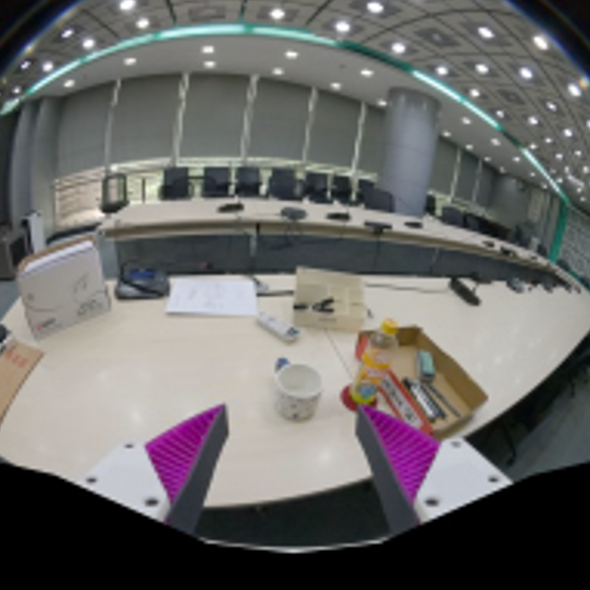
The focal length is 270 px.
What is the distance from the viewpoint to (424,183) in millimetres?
4087

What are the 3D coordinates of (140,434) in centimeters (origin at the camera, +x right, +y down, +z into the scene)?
(-30.5, 26.9, 41.4)

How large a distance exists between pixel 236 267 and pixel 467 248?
2.52 meters

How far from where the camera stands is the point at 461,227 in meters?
3.64

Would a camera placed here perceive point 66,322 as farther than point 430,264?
No

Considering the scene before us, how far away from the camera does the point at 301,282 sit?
2.842ft

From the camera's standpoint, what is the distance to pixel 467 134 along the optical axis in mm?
4729

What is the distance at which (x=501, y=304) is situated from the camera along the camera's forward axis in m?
1.20

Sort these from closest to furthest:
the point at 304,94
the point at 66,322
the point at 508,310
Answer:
the point at 66,322 → the point at 508,310 → the point at 304,94

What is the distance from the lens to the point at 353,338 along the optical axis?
0.79 m

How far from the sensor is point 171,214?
6.375ft

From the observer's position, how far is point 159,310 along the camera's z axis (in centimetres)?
79.2

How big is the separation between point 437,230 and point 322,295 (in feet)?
8.53

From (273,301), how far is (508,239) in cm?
916.2

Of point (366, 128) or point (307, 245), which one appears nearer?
point (307, 245)

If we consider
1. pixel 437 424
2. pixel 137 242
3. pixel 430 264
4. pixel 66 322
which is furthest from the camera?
pixel 430 264

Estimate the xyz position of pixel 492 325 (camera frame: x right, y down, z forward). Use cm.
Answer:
(88.4, 12.5, 96.0)

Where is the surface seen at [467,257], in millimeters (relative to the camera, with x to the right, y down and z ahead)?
(2110, -479, 2790)

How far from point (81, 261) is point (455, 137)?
8.31m

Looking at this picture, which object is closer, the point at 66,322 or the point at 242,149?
the point at 66,322

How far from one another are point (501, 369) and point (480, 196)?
10.10m

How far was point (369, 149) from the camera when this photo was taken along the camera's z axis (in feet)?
19.23

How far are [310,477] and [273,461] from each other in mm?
74
